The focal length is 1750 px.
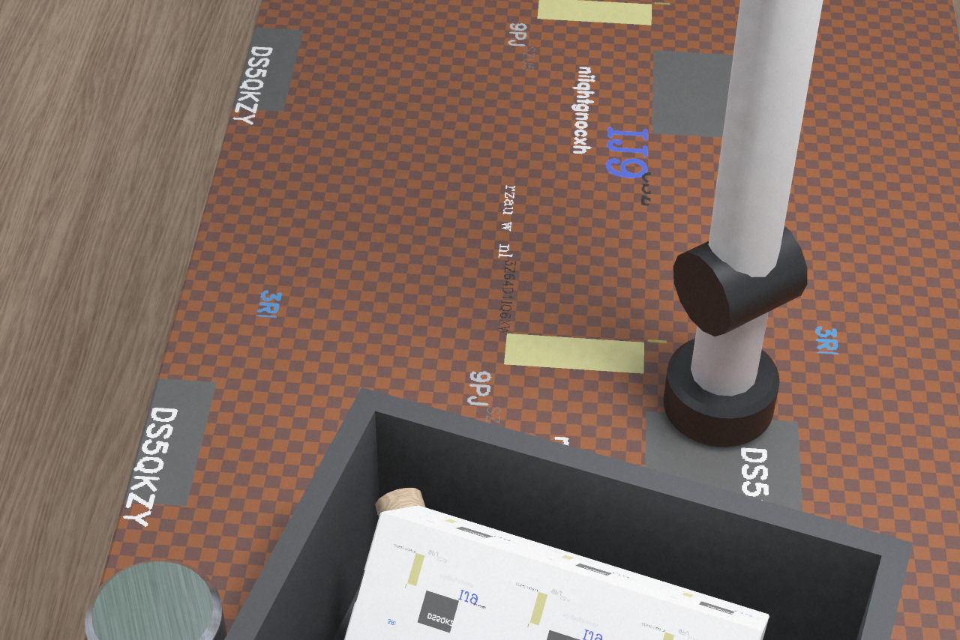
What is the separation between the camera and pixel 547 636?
0.81 meters

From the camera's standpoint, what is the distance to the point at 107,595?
85.1 cm

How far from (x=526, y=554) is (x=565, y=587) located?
0.090 feet

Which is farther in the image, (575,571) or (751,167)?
(751,167)

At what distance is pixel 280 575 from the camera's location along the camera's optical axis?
0.86 meters

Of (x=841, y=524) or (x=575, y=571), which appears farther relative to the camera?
(x=841, y=524)

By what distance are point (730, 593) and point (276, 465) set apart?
0.29 meters

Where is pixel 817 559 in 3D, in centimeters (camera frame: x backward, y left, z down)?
(-89.4, -17.2, 12.3)

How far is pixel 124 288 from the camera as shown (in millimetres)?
2257

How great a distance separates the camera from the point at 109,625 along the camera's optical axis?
2.754ft

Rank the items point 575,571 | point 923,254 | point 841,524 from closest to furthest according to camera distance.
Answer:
point 575,571 → point 841,524 → point 923,254

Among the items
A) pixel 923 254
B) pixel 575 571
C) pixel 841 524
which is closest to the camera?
pixel 575 571

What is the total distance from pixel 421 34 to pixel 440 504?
1.649 ft

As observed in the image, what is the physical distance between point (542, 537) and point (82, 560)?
1.12 meters

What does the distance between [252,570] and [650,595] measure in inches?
11.63

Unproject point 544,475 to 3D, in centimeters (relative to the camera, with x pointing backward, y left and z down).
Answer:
(-92.4, -3.4, 8.2)

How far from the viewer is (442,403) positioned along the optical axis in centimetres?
109.8

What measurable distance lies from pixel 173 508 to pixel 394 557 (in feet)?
0.84

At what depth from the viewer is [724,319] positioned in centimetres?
98.9

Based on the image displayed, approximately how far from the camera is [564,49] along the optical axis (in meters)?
1.35

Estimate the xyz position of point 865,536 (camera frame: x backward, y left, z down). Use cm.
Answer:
(-88.2, -19.4, 11.0)

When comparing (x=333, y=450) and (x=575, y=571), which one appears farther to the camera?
(x=333, y=450)

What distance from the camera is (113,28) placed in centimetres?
263.3
